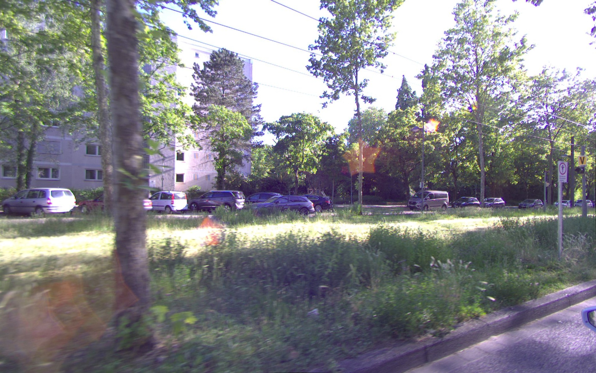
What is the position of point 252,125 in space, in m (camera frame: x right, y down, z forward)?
(-5.40, -6.84, 34.37)

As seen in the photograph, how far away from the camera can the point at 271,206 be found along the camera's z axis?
15.7 meters

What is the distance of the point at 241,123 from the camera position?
101 feet

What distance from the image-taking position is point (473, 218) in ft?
56.0

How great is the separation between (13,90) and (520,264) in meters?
28.7

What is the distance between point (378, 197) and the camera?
150ft

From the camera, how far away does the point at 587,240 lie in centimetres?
729

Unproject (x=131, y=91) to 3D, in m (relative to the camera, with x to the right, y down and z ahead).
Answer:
(-1.34, -0.74, 2.43)

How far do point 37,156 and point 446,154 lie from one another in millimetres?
48257

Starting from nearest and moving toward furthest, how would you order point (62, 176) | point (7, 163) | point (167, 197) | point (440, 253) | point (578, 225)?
point (440, 253) < point (578, 225) < point (167, 197) < point (7, 163) < point (62, 176)

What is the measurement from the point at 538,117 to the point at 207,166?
40.4 metres

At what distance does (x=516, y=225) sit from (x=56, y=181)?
135ft

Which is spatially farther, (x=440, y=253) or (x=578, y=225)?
(x=578, y=225)

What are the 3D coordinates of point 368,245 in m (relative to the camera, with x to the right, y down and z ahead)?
(1.44, 1.14, 6.42)

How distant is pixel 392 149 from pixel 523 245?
26754 millimetres

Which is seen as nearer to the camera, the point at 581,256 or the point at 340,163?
the point at 581,256

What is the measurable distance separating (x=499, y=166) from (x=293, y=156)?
3667 cm

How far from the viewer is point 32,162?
28261mm

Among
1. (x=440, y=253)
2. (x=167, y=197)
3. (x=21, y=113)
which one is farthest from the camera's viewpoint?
(x=21, y=113)

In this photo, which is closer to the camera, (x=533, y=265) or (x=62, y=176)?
(x=533, y=265)

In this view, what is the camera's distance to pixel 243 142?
35090 mm

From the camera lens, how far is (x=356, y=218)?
15158 millimetres

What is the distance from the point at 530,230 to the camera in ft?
27.9
